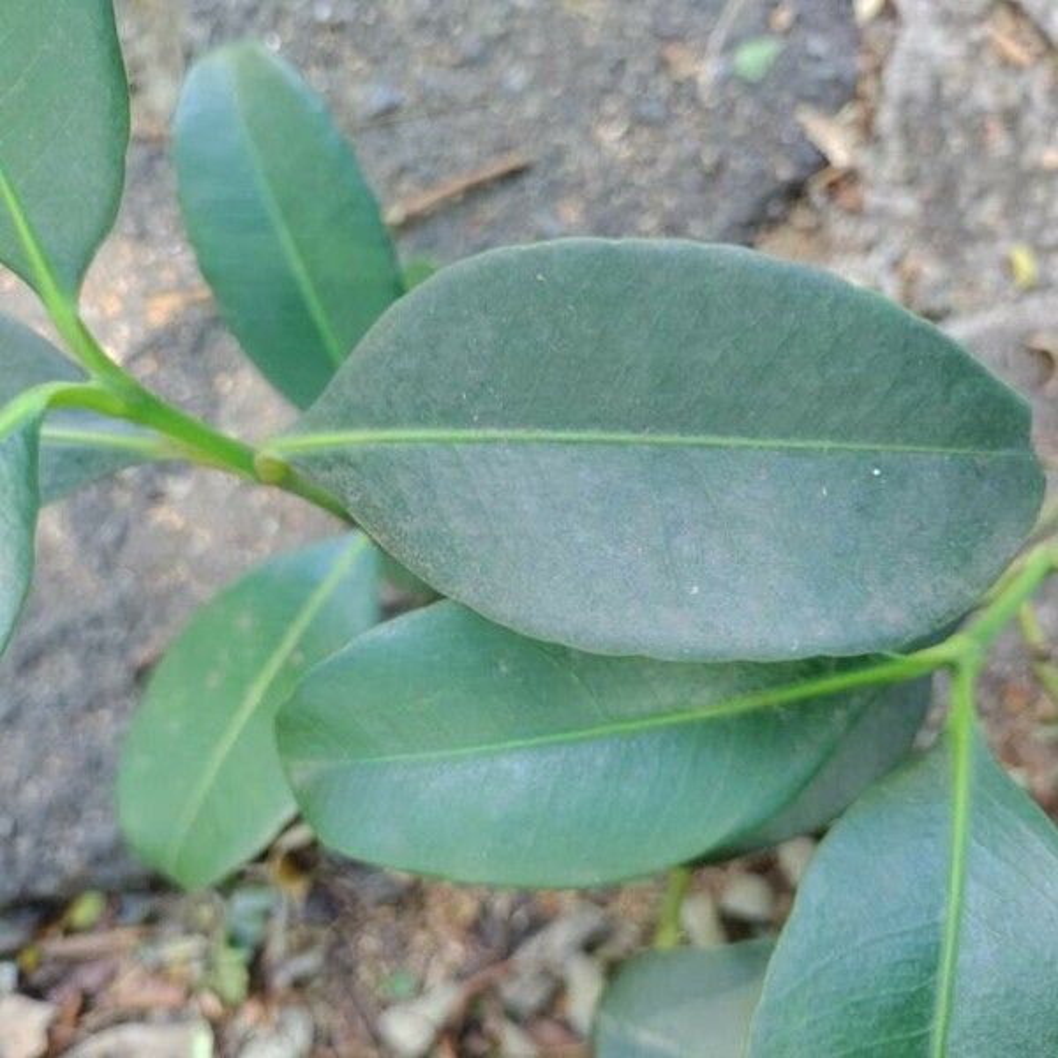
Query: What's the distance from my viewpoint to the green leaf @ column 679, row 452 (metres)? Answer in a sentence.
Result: From the viewpoint of this photo, the green leaf @ column 679, row 452 is 0.282 m away.
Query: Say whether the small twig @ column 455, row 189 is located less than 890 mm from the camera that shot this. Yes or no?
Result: Yes
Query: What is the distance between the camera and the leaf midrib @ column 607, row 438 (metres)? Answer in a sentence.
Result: From the viewpoint of this photo, the leaf midrib @ column 607, row 438 is 0.283 m away.
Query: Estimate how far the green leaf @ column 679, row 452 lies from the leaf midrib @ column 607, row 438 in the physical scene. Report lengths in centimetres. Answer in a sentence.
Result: Between the leaf midrib @ column 607, row 438 and the green leaf @ column 679, row 452, the distance is 1.0 cm.
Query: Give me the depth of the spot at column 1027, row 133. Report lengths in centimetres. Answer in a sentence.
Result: The distance from the camera to the spot at column 1027, row 133 is 46.4 cm.
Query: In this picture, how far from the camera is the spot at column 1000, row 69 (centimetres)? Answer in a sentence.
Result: The depth of the spot at column 1000, row 69 is 47.1 cm.
